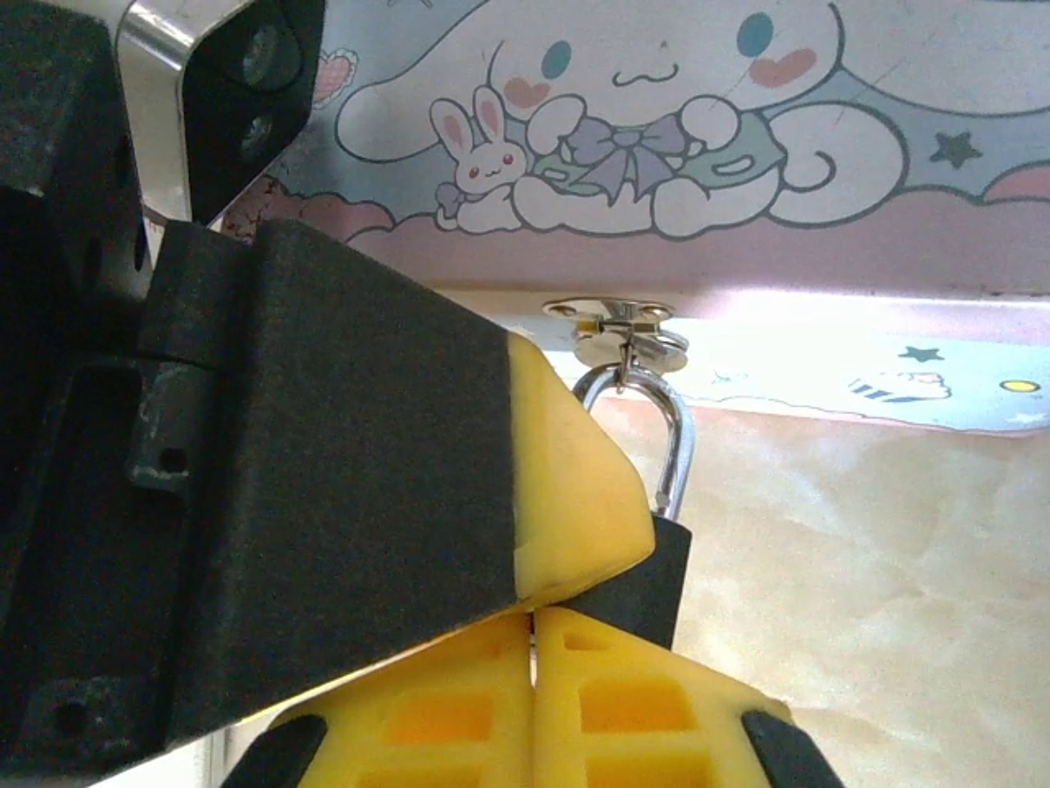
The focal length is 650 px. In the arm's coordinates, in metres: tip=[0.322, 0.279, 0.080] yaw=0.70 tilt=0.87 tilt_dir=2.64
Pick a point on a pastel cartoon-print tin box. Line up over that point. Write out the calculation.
Pastel cartoon-print tin box: pixel (658, 148)
Spot straight below the gripper: (529, 644)
Gap right in the image ≈ 0.026 m
Gap up in the image ≈ 0.073 m
Image right, in the arm's axes = (cos(yaw), sin(yaw)) = (cos(0.70), sin(0.70)) = (0.765, 0.644)
Image up, in the arm's axes = (-sin(yaw), cos(yaw)) = (-0.644, 0.765)
Move = gap right · image right + gap up · image up = 0.026 · (0.765, 0.644) + 0.073 · (-0.644, 0.765) = (-0.027, 0.073) m
New position = tip + move = (0.322, 0.279) + (-0.027, 0.073) = (0.295, 0.352) m
Length of the move = √((-0.027)² + 0.073²) = 0.078 m
Lined up before moving (within 0.02 m)? 0.078 ≥ 0.02, so no
